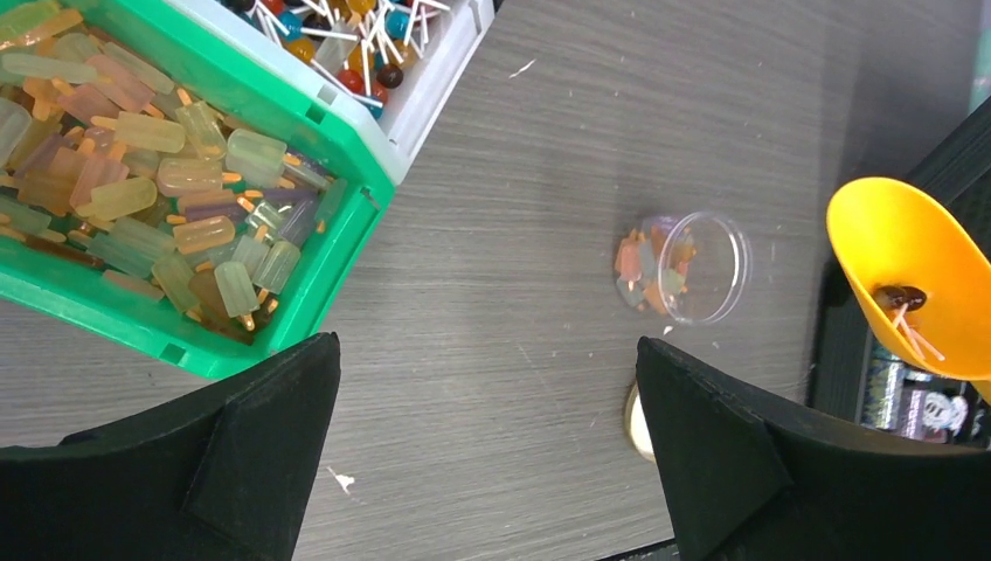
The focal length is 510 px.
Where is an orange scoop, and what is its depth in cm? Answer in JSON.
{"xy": [902, 244], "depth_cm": 26.5}
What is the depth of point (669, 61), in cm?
40.7
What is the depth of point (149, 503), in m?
0.067
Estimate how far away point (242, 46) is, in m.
0.198
